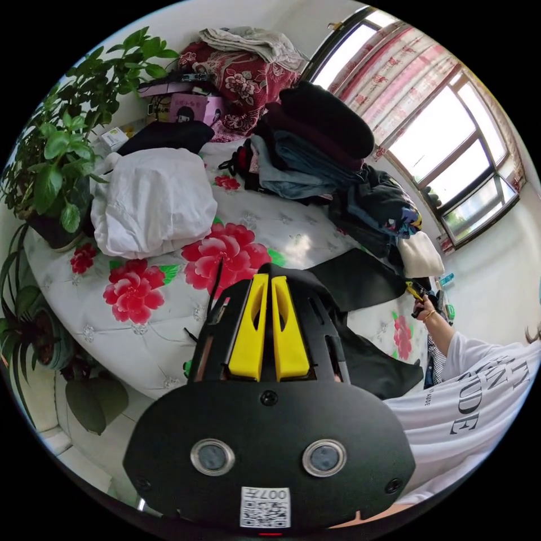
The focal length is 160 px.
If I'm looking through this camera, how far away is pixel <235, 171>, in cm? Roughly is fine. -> Roughly 46 centimeters.
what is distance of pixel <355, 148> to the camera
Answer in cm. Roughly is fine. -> Roughly 33 centimeters.
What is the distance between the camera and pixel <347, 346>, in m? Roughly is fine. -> Roughly 0.37 meters.
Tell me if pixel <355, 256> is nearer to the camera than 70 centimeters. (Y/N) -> Y.
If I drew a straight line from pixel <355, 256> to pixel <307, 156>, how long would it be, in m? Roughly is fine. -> Roughly 0.38 meters.
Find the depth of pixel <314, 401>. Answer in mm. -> Roughly 44 millimeters.
